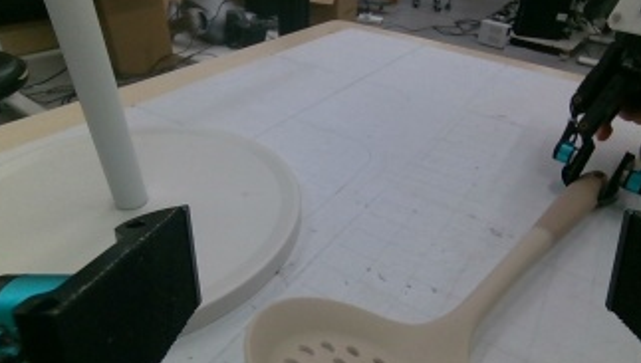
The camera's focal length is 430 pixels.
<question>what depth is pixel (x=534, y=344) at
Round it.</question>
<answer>Close to 0.20 meters.</answer>
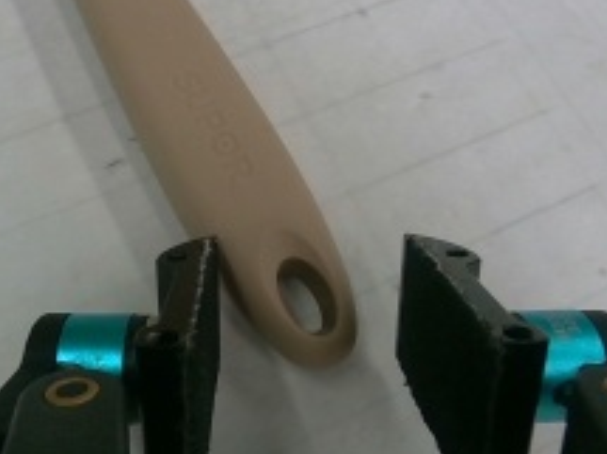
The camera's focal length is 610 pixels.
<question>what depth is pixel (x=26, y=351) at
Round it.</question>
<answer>Close to 0.07 meters.</answer>
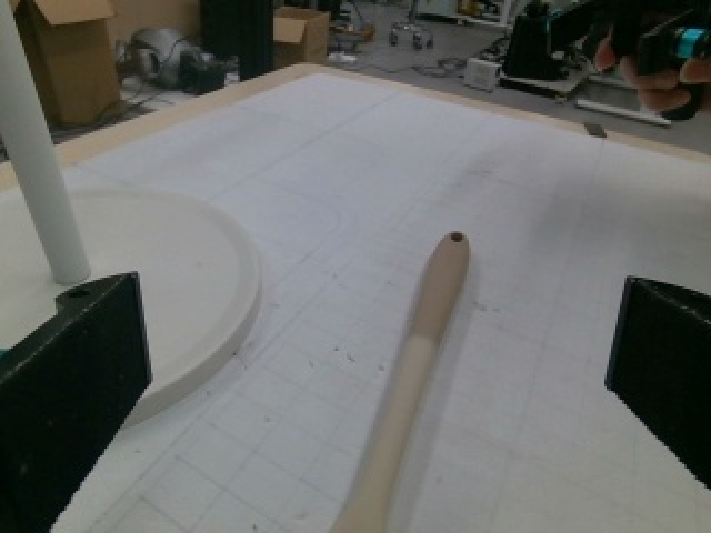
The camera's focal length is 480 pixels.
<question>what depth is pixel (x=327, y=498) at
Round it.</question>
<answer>Close to 0.18 meters.</answer>
